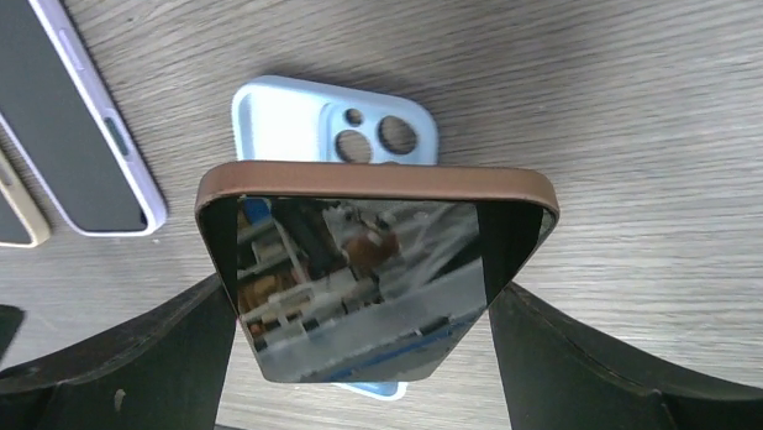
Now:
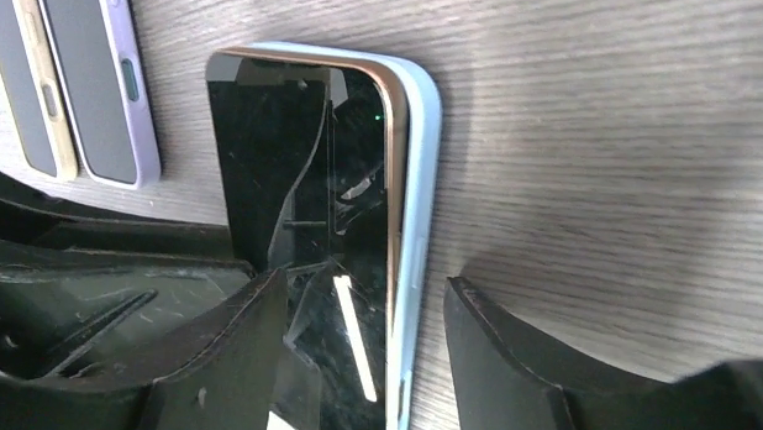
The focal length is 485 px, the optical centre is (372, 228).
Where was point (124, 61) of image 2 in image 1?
[106, 119]
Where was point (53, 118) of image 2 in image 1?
[10, 187]
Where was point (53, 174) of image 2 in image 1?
[25, 241]
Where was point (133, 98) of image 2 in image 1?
[125, 152]
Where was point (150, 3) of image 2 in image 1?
[119, 58]
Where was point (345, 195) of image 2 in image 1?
moved
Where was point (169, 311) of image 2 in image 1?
hidden
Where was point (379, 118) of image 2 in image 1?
moved
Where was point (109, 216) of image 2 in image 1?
moved
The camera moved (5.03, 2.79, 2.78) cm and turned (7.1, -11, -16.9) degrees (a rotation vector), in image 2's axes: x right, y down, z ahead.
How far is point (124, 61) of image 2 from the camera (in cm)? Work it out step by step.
In image 1: (106, 119)
Lens distortion: small
Corrected for the turn = (106, 119) rotated by (-7.1, 11, 16.9) degrees = (250, 133)
Disparity in x = 250 - 124 = 126 px
Pixels from centre = 250 - 372 = -122 px
Depth = (focal length * move right - pixels from centre * move ahead) / disparity = (485 * 5.03 - (-122) * 2.78) / 126 = (2439.55 - (-339.16)) / 126 = 2778.71 / 126 = 22.1 cm
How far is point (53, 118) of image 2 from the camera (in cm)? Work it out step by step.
In image 1: (10, 187)
Lens distortion: small
Corrected for the turn = (10, 187) rotated by (-7.1, 11, 16.9) degrees = (156, 169)
Disparity in x = 156 - 53 = 103 px
Pixels from centre = 156 - 372 = -216 px
Depth = (focal length * move right - pixels from centre * move ahead) / disparity = (485 * 5.03 - (-216) * 2.78) / 103 = (2439.55 - (-600.48)) / 103 = 3040.03 / 103 = 29.5 cm
